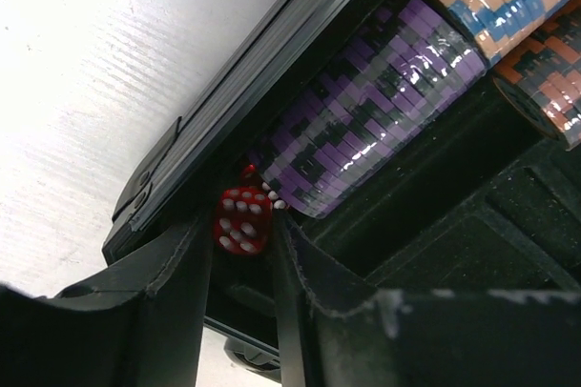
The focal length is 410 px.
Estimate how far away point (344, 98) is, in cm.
11.6
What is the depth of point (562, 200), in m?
0.174
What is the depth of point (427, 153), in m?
0.168
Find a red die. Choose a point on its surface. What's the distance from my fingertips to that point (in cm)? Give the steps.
Where the fingertips would meet: at (240, 215), depth: about 14.9 cm
Red die: at (240, 229), depth: about 14.1 cm
Forward = object depth - fingertip depth = 14.1 - 14.9 = -0.8 cm
Right of the fingertips: about 0.1 cm
Down from the fingertips: about 0.4 cm
Straight-line distance = sqrt(forward^2 + right^2 + down^2) = sqrt((-0.8)^2 + 0.1^2 + 0.4^2) = 0.9 cm
